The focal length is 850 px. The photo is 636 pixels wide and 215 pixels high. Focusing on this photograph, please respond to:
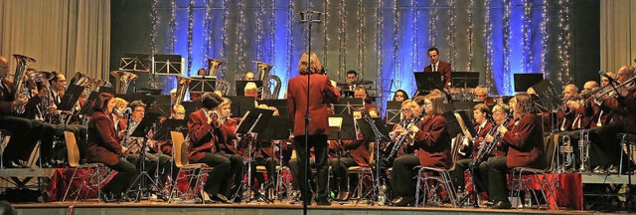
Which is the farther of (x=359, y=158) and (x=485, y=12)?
(x=485, y=12)

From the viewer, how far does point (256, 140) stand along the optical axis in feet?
36.2

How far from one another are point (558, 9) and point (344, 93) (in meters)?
5.49

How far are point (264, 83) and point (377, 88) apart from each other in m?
3.39

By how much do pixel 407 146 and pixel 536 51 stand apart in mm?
6489

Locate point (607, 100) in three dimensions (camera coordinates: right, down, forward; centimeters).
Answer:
(328, -8, 962)

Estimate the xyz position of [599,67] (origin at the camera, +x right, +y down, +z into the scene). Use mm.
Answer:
(5198, -743, 15680)

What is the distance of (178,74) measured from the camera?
1300cm

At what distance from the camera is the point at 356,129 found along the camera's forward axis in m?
10.0

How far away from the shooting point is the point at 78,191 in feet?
33.9

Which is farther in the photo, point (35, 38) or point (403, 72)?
point (403, 72)

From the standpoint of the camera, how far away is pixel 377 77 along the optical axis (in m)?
16.4

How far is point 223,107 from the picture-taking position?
1035 cm

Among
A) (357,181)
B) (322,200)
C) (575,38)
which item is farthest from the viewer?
(575,38)

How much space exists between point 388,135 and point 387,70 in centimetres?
672

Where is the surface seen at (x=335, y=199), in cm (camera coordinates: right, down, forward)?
(22, 117, 1084)

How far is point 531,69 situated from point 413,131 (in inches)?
280

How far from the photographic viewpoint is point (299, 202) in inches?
401

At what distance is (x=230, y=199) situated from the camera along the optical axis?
1015cm

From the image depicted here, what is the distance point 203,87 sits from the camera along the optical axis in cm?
1255

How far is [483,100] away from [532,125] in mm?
3212

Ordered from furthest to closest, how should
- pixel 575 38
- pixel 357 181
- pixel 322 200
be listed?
pixel 575 38, pixel 357 181, pixel 322 200

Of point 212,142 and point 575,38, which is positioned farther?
point 575,38
